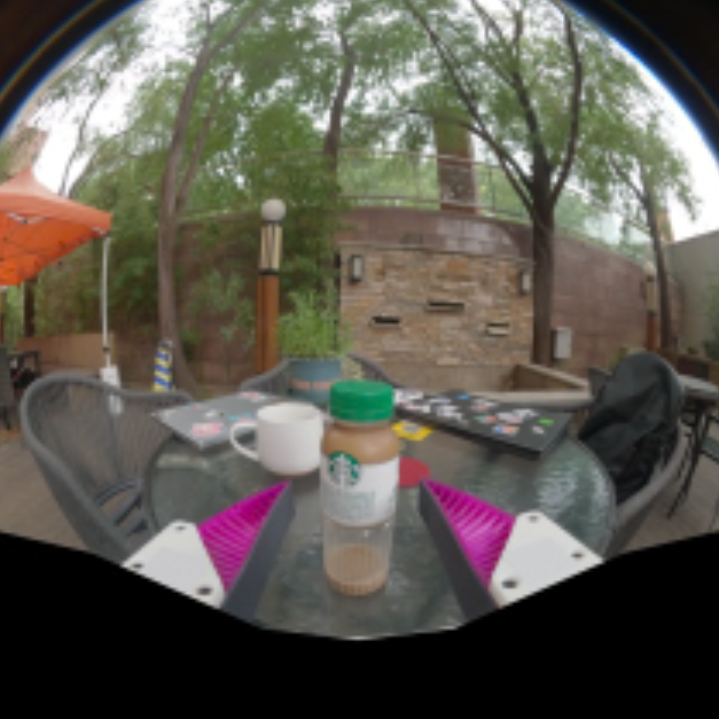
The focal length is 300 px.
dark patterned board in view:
Yes.
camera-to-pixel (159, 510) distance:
0.25 metres.
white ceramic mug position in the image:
(283, 438)
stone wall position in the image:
(435, 304)
